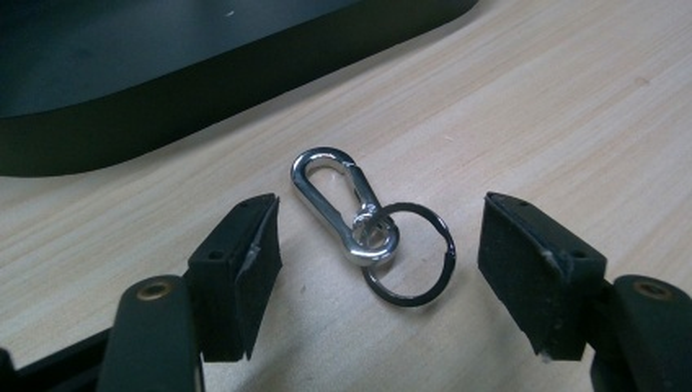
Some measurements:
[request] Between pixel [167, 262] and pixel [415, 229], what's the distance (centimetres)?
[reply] 8.2 centimetres
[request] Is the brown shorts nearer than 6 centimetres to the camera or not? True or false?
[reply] This photo doesn't show any brown shorts.
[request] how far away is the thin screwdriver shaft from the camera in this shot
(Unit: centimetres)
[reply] This photo doesn't show any thin screwdriver shaft.
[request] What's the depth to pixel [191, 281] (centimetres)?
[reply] 6.6 centimetres
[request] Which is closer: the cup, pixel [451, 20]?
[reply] I can't tell, because I don't see any cup.
